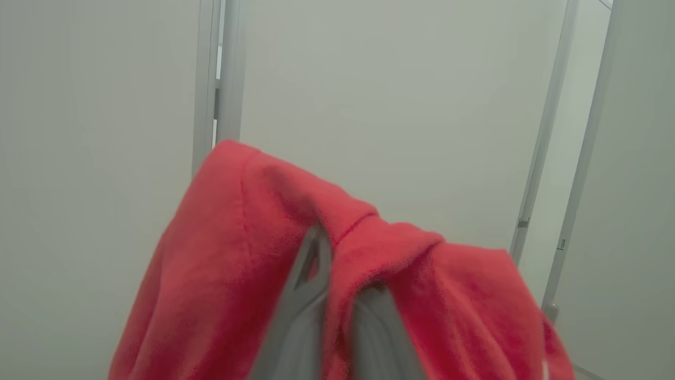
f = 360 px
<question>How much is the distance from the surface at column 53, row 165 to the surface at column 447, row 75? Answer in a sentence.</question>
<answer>The distance is about 79.3 centimetres.</answer>
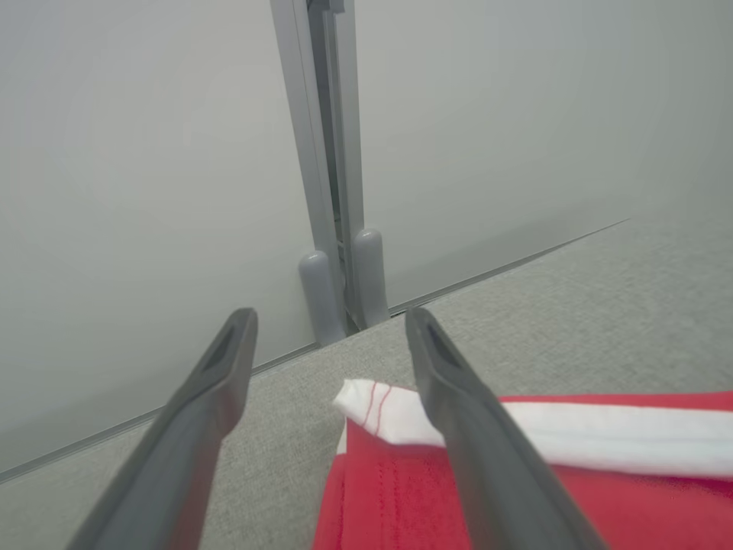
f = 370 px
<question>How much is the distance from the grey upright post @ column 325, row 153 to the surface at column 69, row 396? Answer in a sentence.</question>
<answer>The distance is about 40.5 centimetres.</answer>
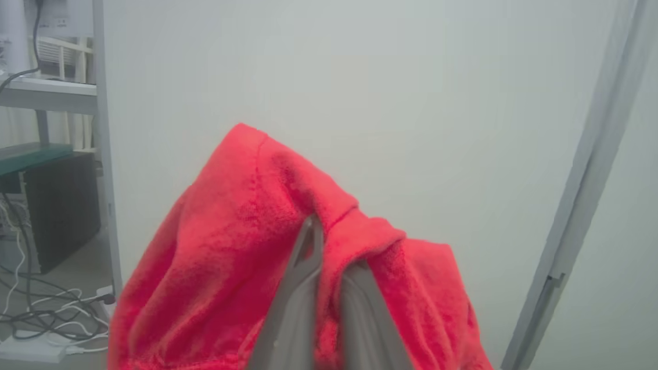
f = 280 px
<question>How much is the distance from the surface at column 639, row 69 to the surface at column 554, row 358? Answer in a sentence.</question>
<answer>The distance is about 61.9 centimetres.</answer>
